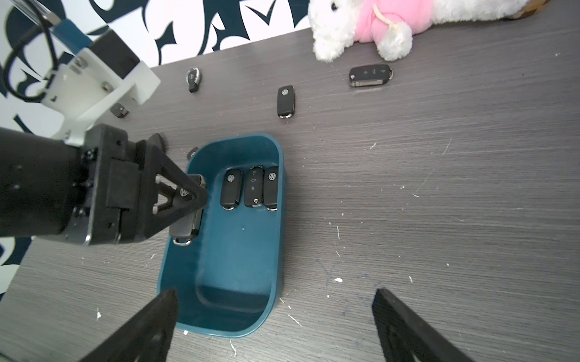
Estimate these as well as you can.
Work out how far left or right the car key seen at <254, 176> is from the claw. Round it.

Left 5cm.

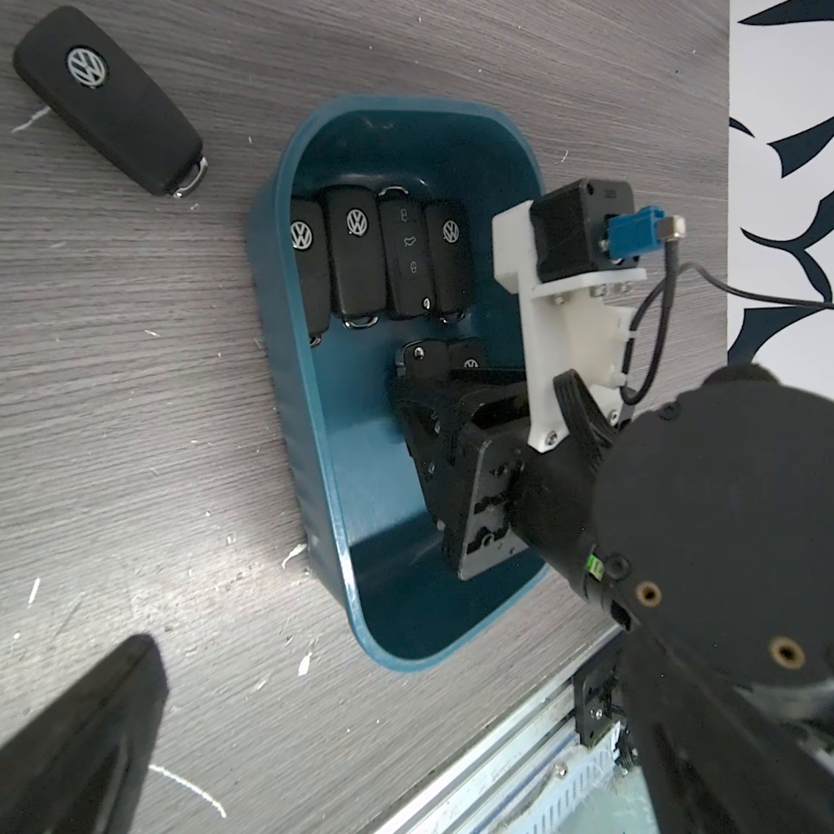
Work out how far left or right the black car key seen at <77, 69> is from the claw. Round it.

Left 11cm.

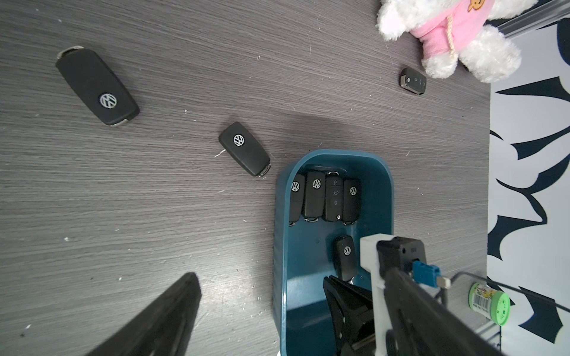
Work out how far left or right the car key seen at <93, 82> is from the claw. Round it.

Left 18cm.

